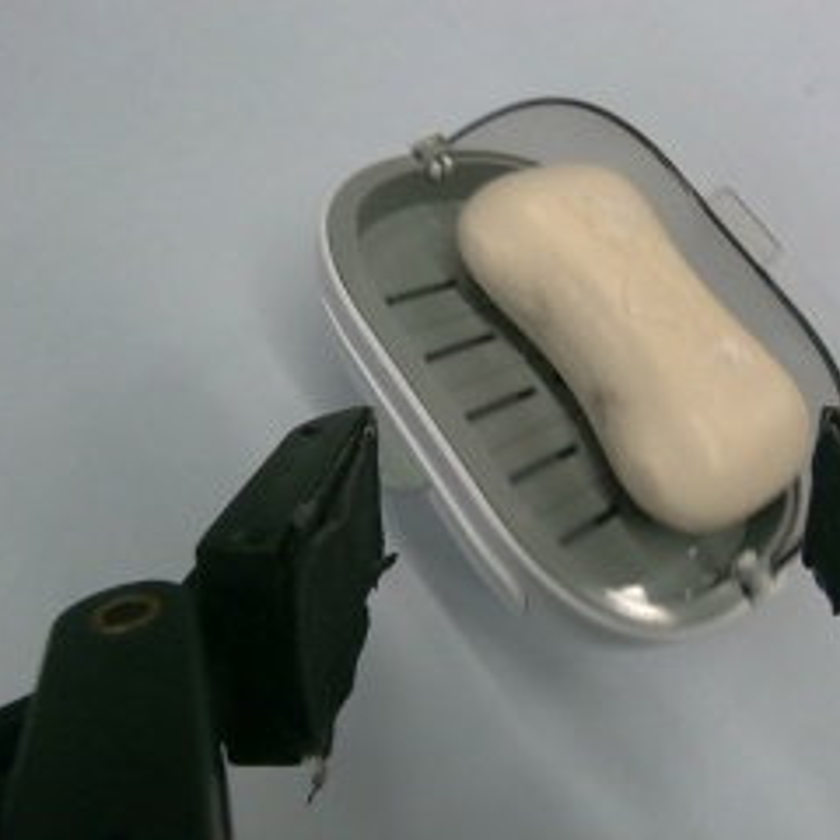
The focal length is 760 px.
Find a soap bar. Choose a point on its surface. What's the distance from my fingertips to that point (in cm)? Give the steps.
Where the fingertips would meet: at (590, 463), depth ≈ 11.2 cm
Soap bar: at (684, 390), depth ≈ 15.7 cm
Ahead = object depth - fingertip depth = 15.7 - 11.2 = 4.5 cm
Right of the fingertips ≈ 2.3 cm
Down from the fingertips ≈ -1.3 cm
Distance = sqrt(ahead^2 + right^2 + down^2) = sqrt(4.5^2 + 2.3^2 + (-1.3)^2) = 5.2 cm
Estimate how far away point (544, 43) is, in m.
0.248
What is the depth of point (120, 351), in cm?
21.0
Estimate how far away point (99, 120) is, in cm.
23.2
